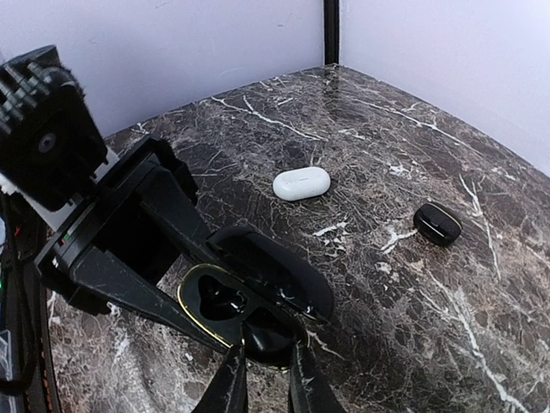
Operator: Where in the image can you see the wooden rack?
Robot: The camera can't see the wooden rack from here.
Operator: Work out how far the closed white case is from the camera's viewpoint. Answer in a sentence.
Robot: The range from the camera to the closed white case is 32.7 cm.
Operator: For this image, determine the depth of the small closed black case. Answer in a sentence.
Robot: Relative to the camera, the small closed black case sits at a depth of 26.5 cm.
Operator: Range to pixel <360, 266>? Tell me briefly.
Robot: Pixel <360, 266> is at a depth of 26.6 cm.
